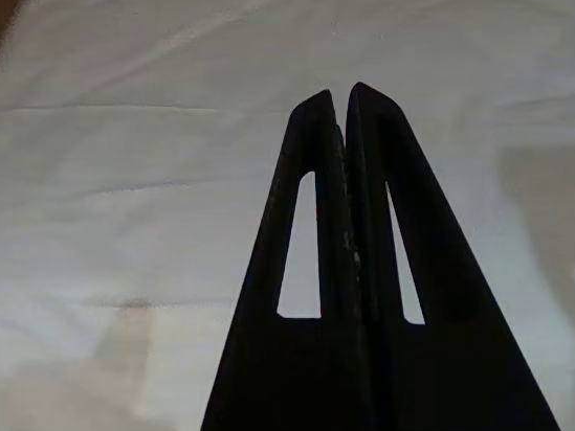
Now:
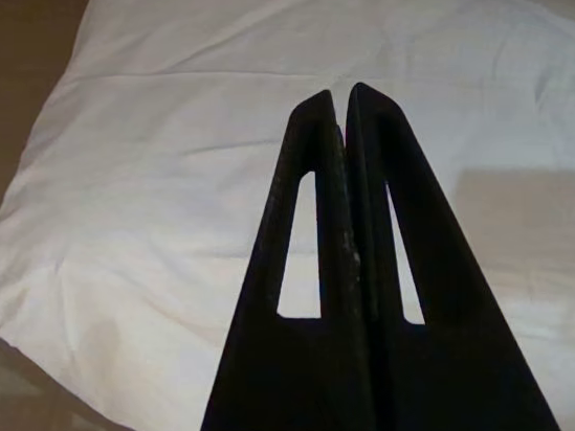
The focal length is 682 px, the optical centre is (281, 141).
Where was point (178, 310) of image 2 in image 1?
[70, 361]
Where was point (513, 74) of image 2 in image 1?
[434, 105]
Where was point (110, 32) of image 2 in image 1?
[21, 61]
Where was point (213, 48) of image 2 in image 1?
[124, 78]
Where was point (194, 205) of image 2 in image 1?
[87, 251]
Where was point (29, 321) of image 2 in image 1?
out of view
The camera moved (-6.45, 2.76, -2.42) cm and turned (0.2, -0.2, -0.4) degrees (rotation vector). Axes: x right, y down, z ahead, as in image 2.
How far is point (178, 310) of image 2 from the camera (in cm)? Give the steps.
Same point in image 1: (70, 361)
Lens distortion: small
With the camera's turn undone = (70, 361) rotated by (-0.2, 0.2, 0.4) degrees = (71, 362)
Parallax in x = 71 − 178 = -107 px
Pixels from centre = 71 − 281 = -210 px
Depth = (focal length × move right − pixels from centre × move ahead) ÷ parallax = (682 × (-6.45) − (-210) × (-2.42)) ÷ (-107) = (-4398.9 − 508.2) ÷ (-107) = -4907.1 ÷ (-107) = 45.9 cm
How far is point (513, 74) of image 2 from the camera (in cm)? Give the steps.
Same point in image 1: (434, 105)
Lens distortion: small
With the camera's turn undone = (434, 105) rotated by (-0.2, 0.2, 0.4) degrees = (437, 108)
Parallax in x = 437 − 513 = -76 px
Pixels from centre = 437 − 281 = 156 px
Depth = (focal length × move right − pixels from centre × move ahead) ÷ parallax = (682 × (-6.45) − 156 × (-2.42)) ÷ (-76) = (-4398.9 − (-377.52)) ÷ (-76) = -4021.38 ÷ (-76) = 52.9 cm
